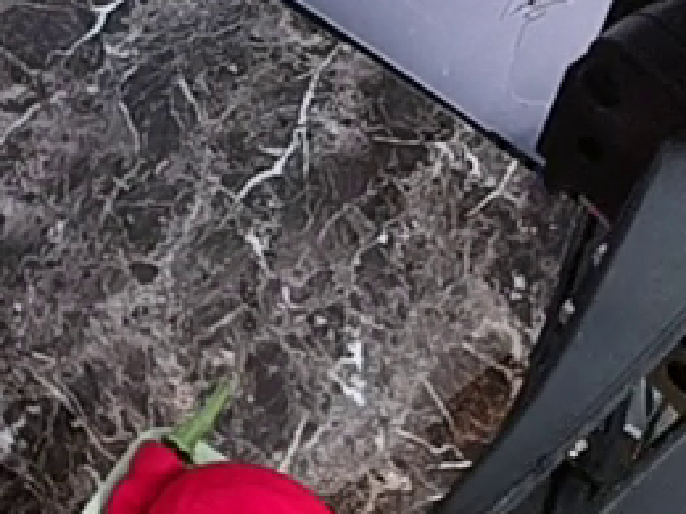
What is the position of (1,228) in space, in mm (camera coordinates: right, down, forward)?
(-193, -15, 486)

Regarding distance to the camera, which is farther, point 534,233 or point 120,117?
point 534,233

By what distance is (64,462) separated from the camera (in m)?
0.430

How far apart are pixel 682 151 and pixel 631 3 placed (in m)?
0.031

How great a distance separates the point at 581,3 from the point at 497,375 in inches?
12.33

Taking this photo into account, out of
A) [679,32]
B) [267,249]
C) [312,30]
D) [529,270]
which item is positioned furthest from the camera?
[312,30]

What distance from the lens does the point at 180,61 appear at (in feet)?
2.033

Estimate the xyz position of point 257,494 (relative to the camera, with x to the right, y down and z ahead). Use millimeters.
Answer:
(-31, 86, 321)

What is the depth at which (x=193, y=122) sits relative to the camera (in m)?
0.593

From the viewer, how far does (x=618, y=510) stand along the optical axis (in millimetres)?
112

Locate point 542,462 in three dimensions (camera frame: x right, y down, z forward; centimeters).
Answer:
(2.7, 2.7, 11.7)

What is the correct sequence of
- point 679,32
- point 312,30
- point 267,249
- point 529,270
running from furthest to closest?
point 312,30 > point 529,270 > point 267,249 > point 679,32

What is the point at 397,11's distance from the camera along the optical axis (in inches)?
29.85

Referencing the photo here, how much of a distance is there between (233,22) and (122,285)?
0.850 feet

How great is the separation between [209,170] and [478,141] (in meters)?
0.240

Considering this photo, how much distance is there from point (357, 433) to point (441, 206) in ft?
0.668

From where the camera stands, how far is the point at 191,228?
544mm

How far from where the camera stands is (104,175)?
21.12 inches

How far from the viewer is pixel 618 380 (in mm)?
117

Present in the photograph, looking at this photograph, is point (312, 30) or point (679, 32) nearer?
point (679, 32)

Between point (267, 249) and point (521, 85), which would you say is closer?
point (267, 249)

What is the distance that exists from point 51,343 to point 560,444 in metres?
0.392

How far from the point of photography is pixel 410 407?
540 millimetres
